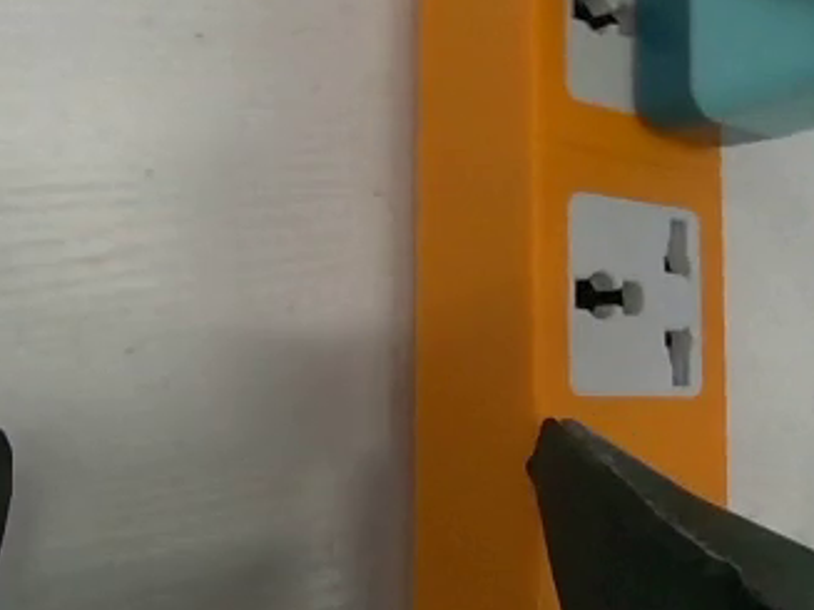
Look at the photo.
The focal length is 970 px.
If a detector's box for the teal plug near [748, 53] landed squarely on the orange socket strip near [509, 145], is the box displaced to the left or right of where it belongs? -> left
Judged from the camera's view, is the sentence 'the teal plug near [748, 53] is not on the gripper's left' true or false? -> true
